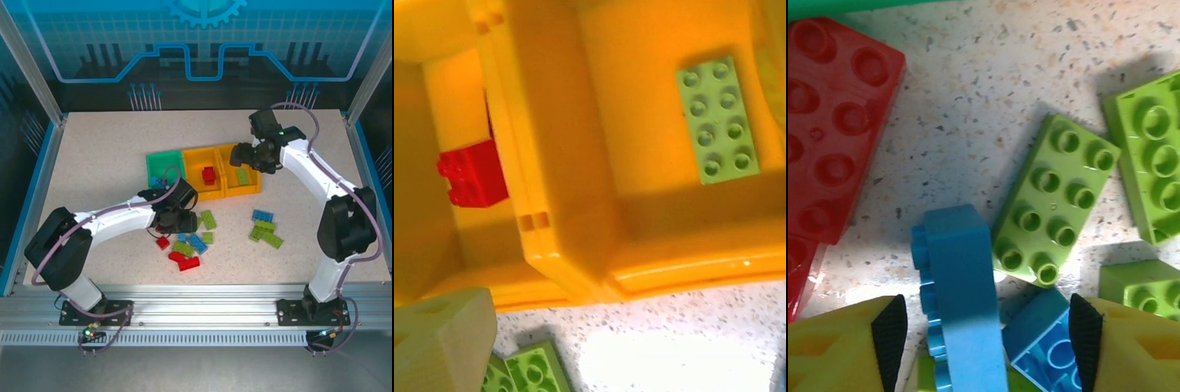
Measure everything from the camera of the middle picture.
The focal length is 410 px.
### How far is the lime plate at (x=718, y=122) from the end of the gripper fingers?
13.8 centimeters

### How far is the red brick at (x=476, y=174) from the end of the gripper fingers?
13.7 centimeters

